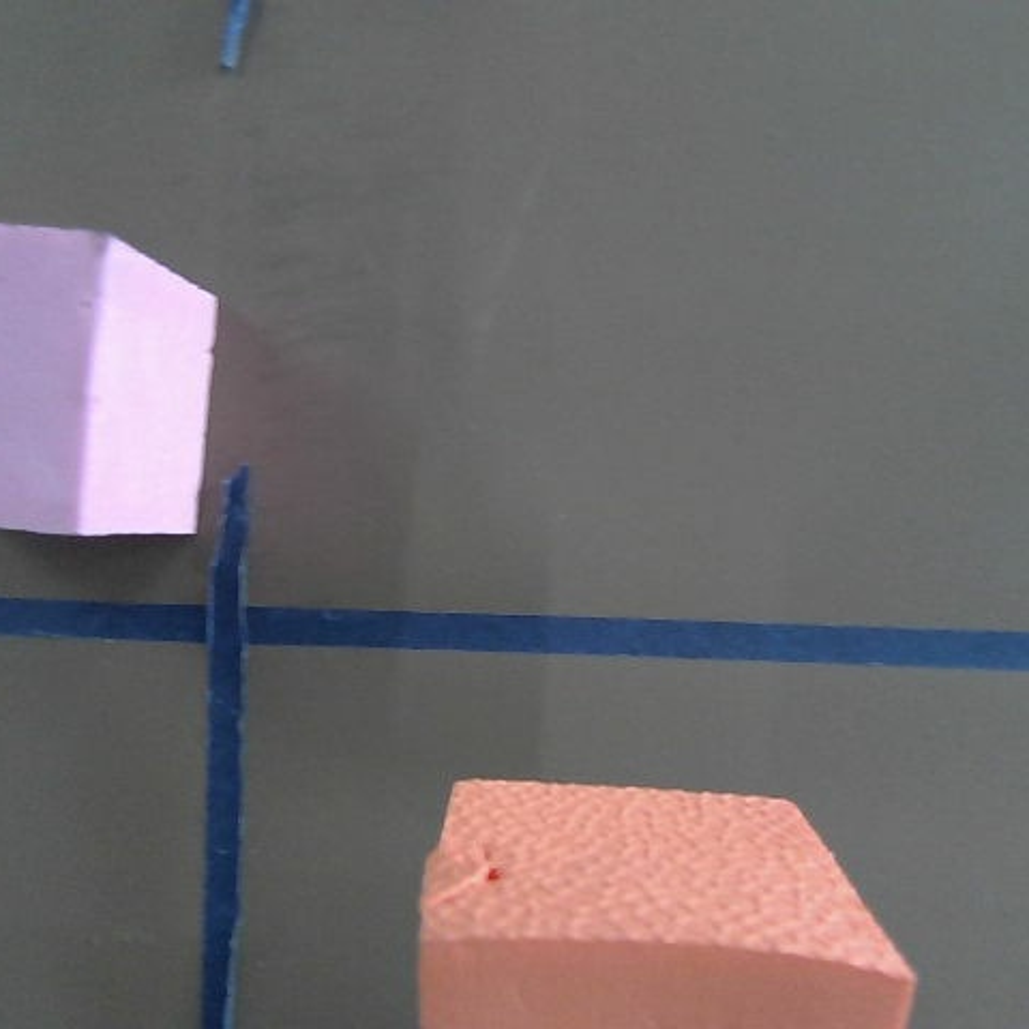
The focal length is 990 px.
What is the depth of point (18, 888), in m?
0.257
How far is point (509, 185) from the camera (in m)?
0.253
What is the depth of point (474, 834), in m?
0.134
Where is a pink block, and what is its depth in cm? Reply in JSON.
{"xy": [22, 376], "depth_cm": 19.2}
